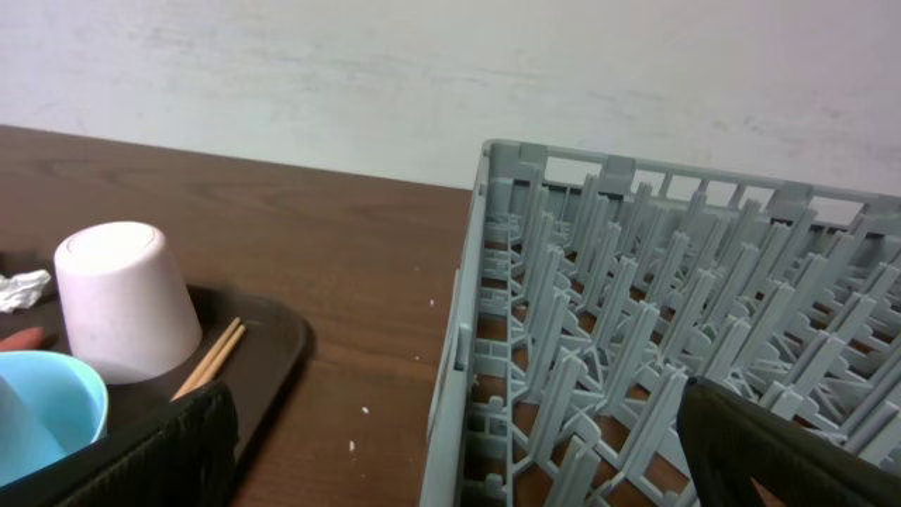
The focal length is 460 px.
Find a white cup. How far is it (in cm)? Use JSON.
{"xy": [133, 326], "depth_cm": 27.0}
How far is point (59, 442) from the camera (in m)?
0.24
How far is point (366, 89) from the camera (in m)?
0.56
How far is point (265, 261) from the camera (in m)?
0.43
